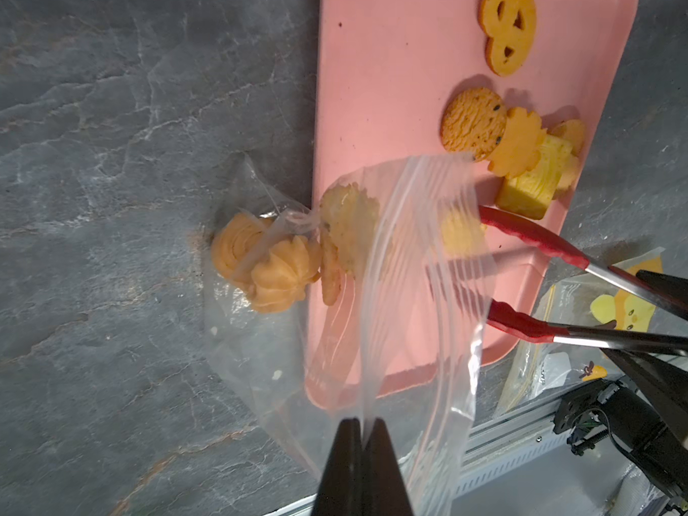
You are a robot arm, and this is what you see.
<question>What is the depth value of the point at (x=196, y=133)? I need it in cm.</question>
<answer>16.6 centimeters.</answer>
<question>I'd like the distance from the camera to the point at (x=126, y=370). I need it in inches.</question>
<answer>8.1 inches.</answer>
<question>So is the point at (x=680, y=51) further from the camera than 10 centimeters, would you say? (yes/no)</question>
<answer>Yes.</answer>
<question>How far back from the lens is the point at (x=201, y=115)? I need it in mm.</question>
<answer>163 millimeters.</answer>
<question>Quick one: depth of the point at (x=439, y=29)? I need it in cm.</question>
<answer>18.3 centimeters.</answer>
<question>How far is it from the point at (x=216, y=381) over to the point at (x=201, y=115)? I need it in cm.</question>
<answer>15.7 centimeters.</answer>
